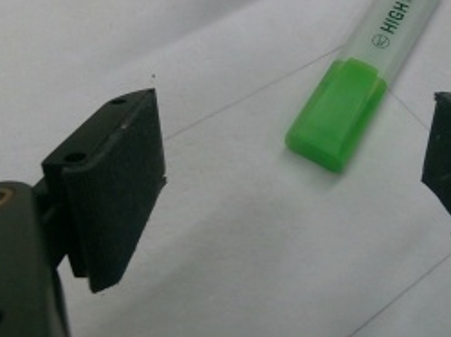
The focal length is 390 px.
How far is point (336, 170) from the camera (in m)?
0.143
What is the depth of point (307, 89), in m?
0.164
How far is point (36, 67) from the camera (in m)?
0.167
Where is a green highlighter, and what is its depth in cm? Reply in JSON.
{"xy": [325, 130], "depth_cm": 14.3}
